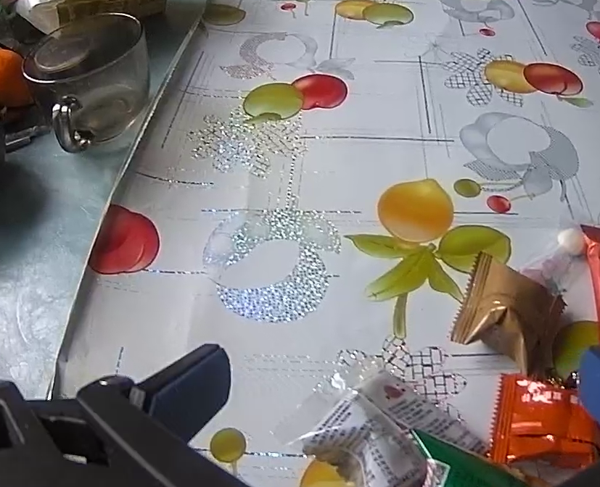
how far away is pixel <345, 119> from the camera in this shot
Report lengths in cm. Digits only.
43.7
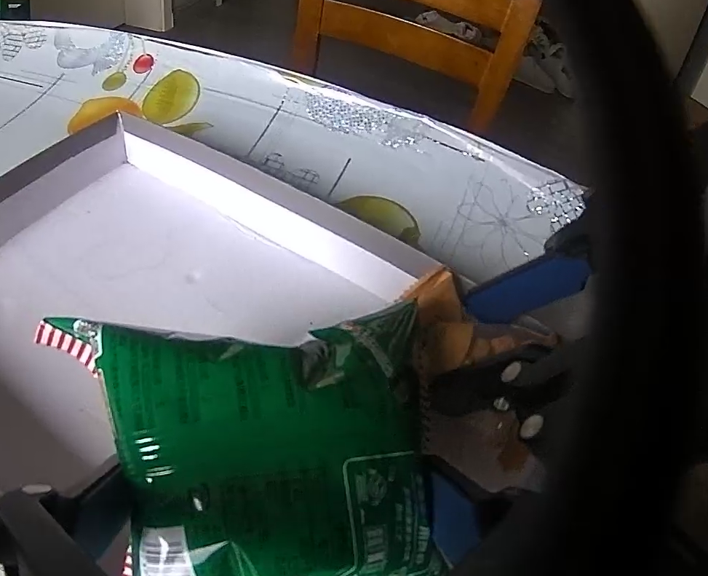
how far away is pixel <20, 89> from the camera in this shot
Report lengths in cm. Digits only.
36.2
